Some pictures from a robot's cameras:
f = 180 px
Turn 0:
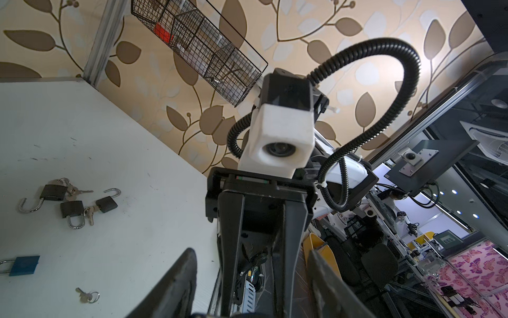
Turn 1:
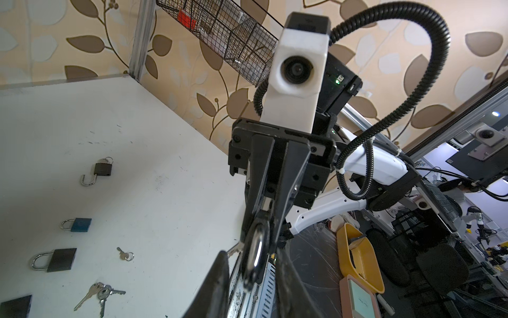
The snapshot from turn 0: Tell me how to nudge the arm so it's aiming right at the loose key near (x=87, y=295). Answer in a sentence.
Aiming the tool tip at the loose key near (x=87, y=295) without moving forward requires 0.280 metres to the left and 0.242 metres down.
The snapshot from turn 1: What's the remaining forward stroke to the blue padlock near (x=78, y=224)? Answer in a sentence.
Ignoring sideways offset, the blue padlock near (x=78, y=224) is ahead of the fingertips along the tool axis by 0.196 metres.
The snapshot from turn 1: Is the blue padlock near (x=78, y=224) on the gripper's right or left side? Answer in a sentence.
Horizontally, the blue padlock near (x=78, y=224) is offset from the gripper to the left.
